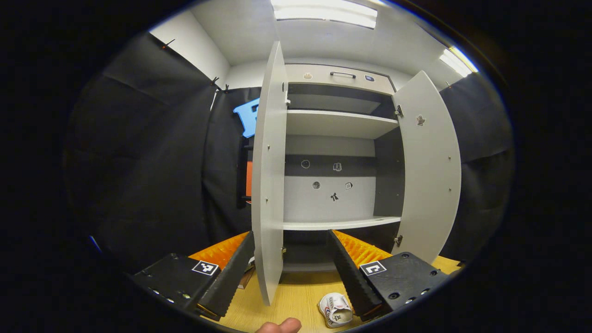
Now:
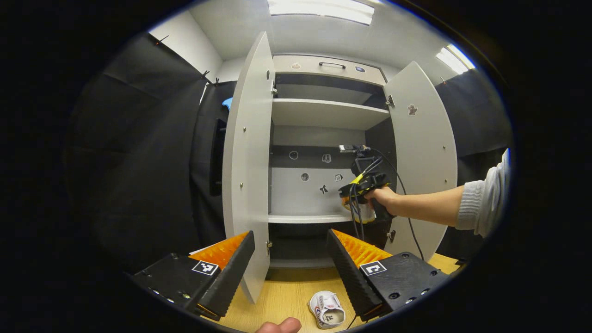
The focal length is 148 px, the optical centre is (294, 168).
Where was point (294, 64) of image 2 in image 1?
[306, 75]
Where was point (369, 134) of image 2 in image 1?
[378, 143]
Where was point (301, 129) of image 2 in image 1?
[312, 138]
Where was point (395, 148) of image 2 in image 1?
[403, 157]
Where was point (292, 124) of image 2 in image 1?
[303, 134]
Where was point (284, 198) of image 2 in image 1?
[297, 206]
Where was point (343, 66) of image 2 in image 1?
[353, 76]
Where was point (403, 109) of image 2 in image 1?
[412, 120]
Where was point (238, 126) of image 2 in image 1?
[264, 145]
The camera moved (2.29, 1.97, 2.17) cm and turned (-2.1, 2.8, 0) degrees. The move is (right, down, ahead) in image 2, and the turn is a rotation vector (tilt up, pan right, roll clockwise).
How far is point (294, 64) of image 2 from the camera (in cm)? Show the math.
In image 1: (306, 75)
Lens distortion: too large to triangulate
Estimated depth: about 44.9 cm
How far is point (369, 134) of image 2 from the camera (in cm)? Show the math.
In image 1: (378, 143)
Lens distortion: too large to triangulate
Estimated depth: about 66.1 cm
